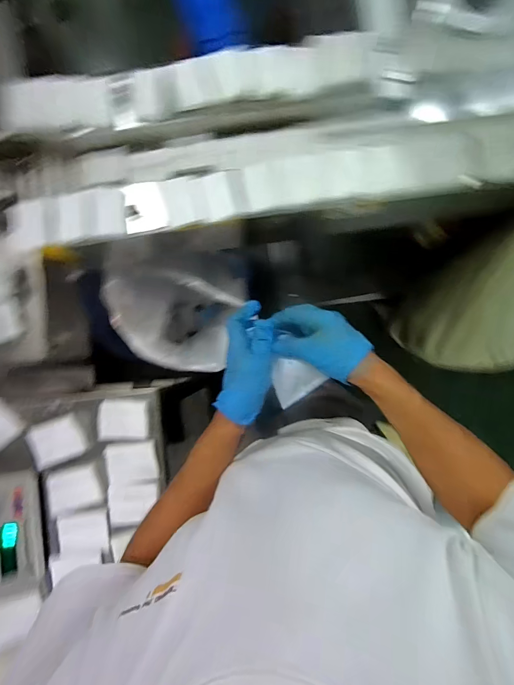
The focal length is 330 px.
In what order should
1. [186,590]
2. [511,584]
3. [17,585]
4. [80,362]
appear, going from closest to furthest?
[511,584] < [186,590] < [17,585] < [80,362]

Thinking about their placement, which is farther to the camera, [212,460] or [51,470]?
[51,470]

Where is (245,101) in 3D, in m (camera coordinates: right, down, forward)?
(-0.022, -0.458, 0.634)

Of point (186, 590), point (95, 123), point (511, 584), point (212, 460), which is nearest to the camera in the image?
point (511, 584)

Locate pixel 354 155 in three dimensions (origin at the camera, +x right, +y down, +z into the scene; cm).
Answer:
(17.5, -33.7, 60.1)

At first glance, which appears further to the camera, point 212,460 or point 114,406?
point 114,406

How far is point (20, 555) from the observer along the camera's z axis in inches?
22.44

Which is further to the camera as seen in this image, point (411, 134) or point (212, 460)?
point (411, 134)

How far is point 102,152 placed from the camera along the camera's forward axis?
68.6 centimetres

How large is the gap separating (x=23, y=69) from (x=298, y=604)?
1.104 m

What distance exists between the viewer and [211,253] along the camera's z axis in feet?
3.047

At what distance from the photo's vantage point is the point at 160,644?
211mm

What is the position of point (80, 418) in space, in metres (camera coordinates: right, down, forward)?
(-0.325, 0.141, 0.614)

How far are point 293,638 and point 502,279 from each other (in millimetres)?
1044

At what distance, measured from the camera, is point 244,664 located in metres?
0.186

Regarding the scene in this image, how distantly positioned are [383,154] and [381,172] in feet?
0.098

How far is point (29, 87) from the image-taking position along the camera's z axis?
0.609 meters

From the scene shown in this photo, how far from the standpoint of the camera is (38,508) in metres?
0.596

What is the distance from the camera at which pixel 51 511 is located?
0.586 metres

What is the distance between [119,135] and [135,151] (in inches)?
1.49

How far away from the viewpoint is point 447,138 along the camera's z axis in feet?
1.893

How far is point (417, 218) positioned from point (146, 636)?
1.440 meters

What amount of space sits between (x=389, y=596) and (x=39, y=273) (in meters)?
0.750
